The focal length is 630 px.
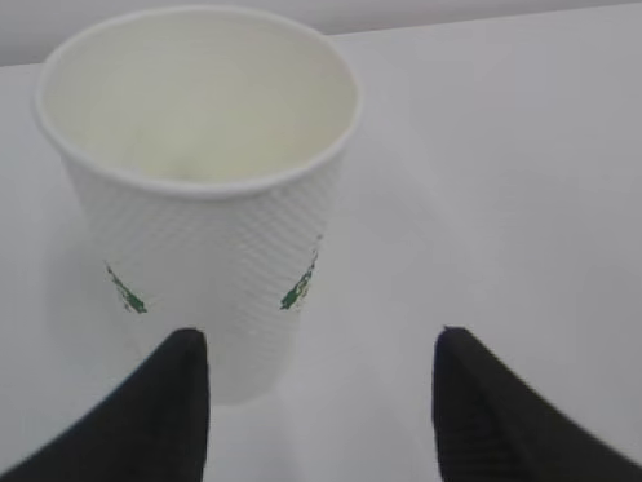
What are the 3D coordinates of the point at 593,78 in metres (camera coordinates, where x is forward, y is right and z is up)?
(0.410, 0.175, 0.105)

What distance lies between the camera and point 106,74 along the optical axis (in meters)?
0.188

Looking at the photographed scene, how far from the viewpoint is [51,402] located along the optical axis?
225 mm

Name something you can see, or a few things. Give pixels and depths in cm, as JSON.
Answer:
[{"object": "cup", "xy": [199, 191], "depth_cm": 13.4}]

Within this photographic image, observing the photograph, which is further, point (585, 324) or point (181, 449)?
point (585, 324)

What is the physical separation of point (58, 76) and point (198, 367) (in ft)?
0.328

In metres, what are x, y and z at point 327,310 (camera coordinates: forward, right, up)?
(0.263, 0.003, -0.029)

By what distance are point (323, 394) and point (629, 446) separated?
108 millimetres

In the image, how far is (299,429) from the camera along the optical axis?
22.5 cm

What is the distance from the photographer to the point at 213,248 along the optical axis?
0.499 ft

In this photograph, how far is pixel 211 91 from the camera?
0.212 m

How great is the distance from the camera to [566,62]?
0.423m

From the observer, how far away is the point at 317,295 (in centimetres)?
26.8

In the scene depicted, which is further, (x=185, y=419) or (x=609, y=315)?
(x=609, y=315)

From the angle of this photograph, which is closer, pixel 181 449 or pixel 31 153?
pixel 181 449

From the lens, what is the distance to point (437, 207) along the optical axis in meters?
0.313

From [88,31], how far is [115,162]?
1.60 inches

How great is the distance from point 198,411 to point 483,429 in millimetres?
46
